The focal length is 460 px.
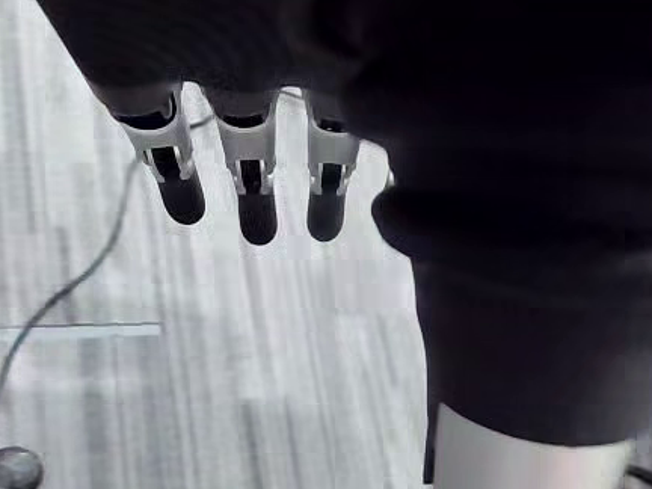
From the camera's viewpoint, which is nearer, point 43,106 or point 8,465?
point 8,465

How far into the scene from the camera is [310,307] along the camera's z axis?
808 millimetres

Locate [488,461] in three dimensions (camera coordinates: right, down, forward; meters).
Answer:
(0.026, 0.035, 0.068)

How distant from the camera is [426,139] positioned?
0.183 feet

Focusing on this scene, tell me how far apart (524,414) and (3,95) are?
0.756 m

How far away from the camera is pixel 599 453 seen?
62 millimetres

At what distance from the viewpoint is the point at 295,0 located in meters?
0.061

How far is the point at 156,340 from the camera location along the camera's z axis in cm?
64.1

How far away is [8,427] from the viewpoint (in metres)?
0.519

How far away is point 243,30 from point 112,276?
0.634 meters

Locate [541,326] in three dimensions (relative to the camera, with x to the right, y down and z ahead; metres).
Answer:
(0.027, 0.010, 0.055)

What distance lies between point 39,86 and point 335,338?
577 mm

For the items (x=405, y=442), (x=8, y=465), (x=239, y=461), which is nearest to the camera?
(x=8, y=465)

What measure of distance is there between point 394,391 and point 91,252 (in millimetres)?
577

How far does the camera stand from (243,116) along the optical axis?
0.139 metres

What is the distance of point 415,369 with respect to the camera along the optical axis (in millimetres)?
917

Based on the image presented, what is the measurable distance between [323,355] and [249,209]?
0.633 m

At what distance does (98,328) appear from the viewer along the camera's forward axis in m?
0.605

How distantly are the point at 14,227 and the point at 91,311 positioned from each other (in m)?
0.135

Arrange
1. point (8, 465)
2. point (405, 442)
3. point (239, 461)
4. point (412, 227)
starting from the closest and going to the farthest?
point (412, 227)
point (8, 465)
point (239, 461)
point (405, 442)

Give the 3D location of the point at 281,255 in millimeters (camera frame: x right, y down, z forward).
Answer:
(-77, 22, 807)

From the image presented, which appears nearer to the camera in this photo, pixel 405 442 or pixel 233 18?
pixel 233 18

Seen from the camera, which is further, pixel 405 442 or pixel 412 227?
pixel 405 442
